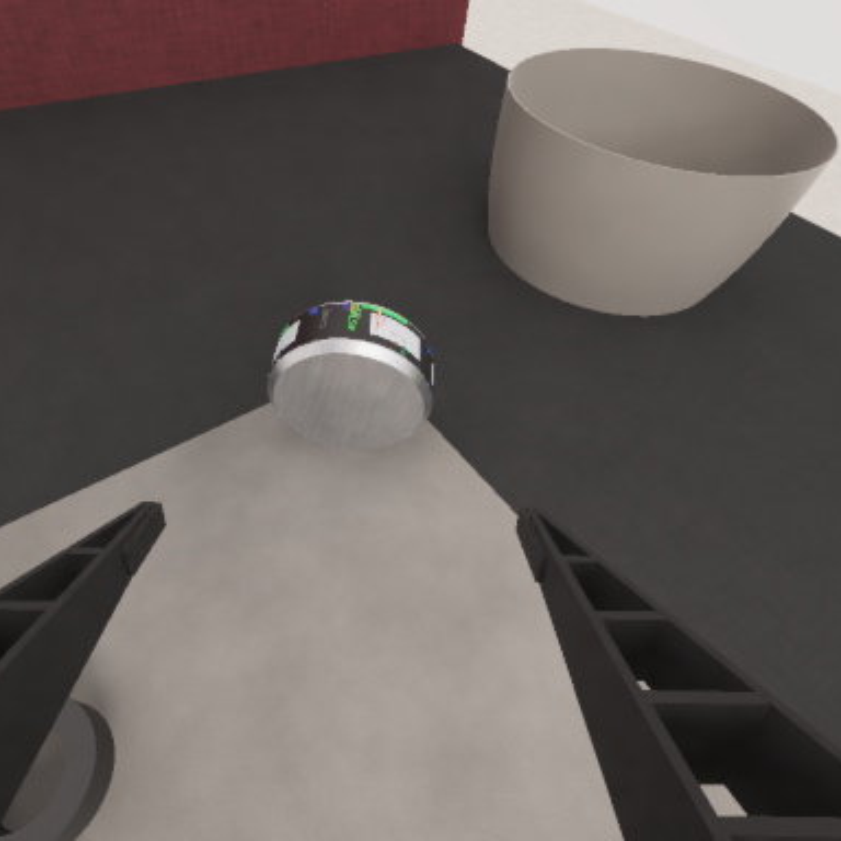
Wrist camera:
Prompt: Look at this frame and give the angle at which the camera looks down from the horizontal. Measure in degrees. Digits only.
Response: 52

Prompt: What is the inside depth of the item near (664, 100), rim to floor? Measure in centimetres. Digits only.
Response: 10.6

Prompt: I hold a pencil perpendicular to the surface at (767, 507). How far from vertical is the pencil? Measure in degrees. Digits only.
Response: 0

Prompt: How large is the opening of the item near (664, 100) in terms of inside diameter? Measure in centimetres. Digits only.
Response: 22.0

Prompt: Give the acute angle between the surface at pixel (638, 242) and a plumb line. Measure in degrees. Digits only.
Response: 5

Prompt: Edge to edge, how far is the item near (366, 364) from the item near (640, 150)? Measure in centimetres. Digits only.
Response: 15.8

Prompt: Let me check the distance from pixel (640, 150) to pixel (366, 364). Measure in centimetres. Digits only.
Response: 41.8

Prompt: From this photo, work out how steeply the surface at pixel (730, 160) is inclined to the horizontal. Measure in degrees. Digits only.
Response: 85

